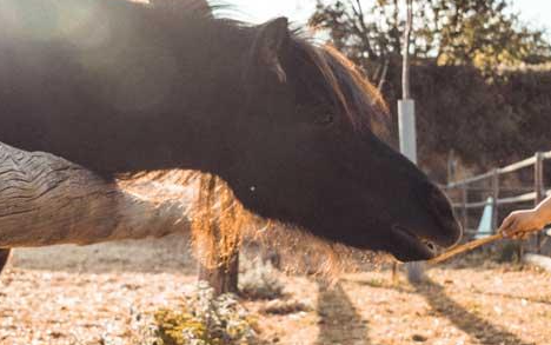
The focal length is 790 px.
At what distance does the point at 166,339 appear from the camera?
13.8 feet

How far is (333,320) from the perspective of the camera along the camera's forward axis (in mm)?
6451

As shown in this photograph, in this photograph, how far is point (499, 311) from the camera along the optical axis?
6.81 metres

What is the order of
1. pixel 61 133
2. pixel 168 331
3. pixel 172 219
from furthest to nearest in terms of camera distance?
pixel 168 331 > pixel 172 219 > pixel 61 133

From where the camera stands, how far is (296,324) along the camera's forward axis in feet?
21.0

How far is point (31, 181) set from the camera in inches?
82.8

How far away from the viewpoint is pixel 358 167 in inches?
107

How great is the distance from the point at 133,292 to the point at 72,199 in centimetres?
618

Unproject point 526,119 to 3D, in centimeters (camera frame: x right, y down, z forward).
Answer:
(718, -150, 2254)

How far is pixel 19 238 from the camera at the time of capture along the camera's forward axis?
6.73 ft

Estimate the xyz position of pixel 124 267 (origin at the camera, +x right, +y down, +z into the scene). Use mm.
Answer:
(-2077, 1316, 10875)

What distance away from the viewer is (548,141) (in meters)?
22.3

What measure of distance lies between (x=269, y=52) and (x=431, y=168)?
769 inches

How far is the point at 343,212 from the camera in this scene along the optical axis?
2.72 meters

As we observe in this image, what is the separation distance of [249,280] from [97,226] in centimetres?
546

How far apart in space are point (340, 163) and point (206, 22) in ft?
2.31

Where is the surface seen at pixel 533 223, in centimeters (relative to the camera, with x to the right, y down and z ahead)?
(82, 16, 247)

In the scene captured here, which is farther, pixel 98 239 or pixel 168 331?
pixel 168 331

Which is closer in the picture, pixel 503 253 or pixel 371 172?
pixel 371 172

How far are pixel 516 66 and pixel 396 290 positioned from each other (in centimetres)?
1611

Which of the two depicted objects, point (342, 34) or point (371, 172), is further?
point (342, 34)

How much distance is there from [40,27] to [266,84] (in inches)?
30.8

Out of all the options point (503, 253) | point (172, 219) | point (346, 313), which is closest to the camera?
point (172, 219)
